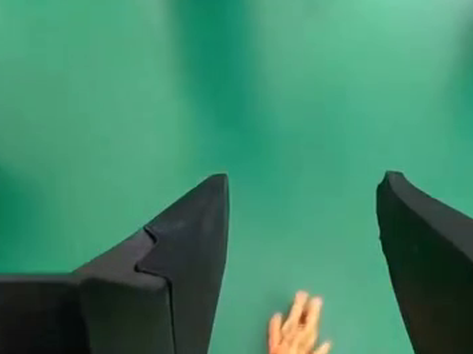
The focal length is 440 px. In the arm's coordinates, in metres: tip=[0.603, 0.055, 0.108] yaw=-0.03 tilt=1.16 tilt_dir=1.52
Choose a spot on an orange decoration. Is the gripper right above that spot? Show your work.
Orange decoration: at (297, 330)
Where the gripper would land: (283, 307)
Offset right in the picture ≈ 0.004 m
Offset up in the picture ≈ -0.008 m
Picture right, in the arm's axes = (cos(yaw), sin(yaw)) = (cos(-0.03), sin(-0.03)) = (1.000, -0.030)
Picture up, in the arm's axes = (-sin(yaw), cos(yaw)) = (0.030, 1.000)
Move = offset right × picture right + offset up × picture up = 0.004 × (1.000, -0.030) + (-0.008) × (0.030, 1.000) = (0.004, -0.008) m
Goal = tip + move = (0.603, 0.055) + (0.004, -0.008) = (0.607, 0.047) m
Length of the move = √(0.004² + (-0.008)²) = 0.009 m
Lined up (within 0.02 m)? 0.009 < 0.02, so yes
